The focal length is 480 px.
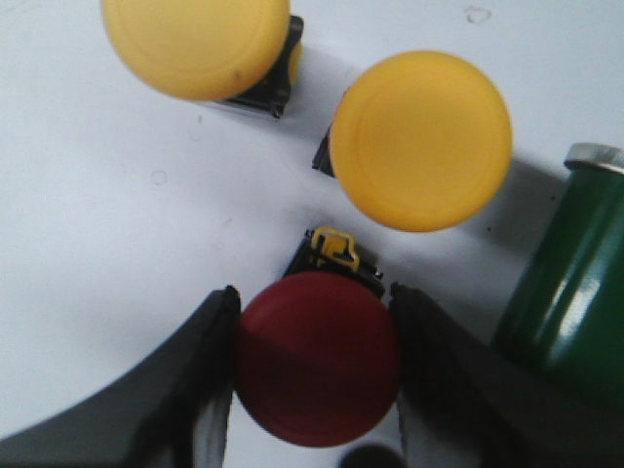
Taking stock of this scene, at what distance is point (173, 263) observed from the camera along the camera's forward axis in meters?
0.177

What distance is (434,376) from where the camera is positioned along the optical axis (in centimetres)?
9.4

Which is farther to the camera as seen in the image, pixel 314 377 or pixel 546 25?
pixel 546 25

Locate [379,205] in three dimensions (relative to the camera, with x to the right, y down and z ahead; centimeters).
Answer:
(1.4, -0.2, 10.1)

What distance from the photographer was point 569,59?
0.568ft

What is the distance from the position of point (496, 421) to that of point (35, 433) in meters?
0.062

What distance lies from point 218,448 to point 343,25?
0.454 ft

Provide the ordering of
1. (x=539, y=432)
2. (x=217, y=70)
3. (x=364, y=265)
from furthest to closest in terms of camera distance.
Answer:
(x=364, y=265), (x=217, y=70), (x=539, y=432)

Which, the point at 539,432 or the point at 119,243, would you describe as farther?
the point at 119,243

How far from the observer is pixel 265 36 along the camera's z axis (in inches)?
3.85

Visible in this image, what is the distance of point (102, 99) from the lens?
0.172 meters

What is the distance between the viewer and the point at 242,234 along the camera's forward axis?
177 mm

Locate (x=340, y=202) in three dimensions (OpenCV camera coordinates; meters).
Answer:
(0.010, -0.004, 0.176)

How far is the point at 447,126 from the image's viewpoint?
3.88 inches

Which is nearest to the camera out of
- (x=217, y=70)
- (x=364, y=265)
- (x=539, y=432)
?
(x=539, y=432)

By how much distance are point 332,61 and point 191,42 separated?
3.25 inches

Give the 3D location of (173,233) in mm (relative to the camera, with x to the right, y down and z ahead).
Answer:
(-51, 8, 176)

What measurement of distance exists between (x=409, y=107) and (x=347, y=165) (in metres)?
0.017

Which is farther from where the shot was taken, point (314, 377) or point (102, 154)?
point (102, 154)

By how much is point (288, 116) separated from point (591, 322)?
11.3cm

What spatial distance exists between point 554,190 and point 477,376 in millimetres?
119

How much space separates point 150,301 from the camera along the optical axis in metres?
0.179

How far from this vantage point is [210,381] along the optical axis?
9.5cm
